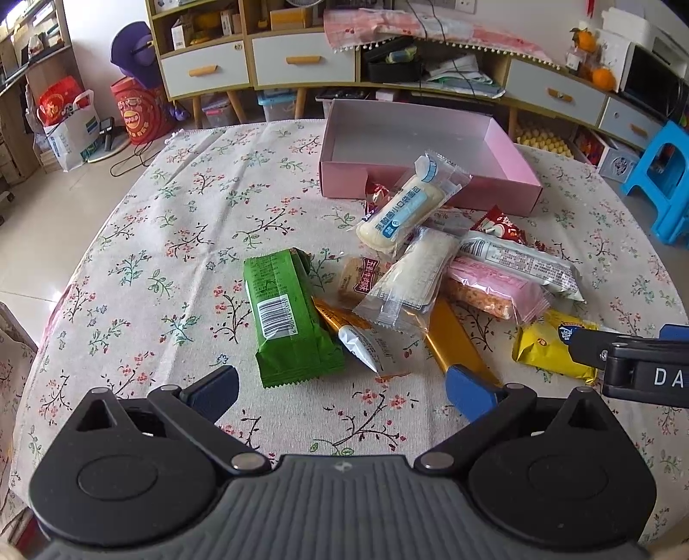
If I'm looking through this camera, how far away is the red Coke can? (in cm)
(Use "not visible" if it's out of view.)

not visible

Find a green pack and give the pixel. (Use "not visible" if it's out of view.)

<284, 319>

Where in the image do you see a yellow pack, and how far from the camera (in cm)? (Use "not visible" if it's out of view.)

<547, 349>, 20.7 cm

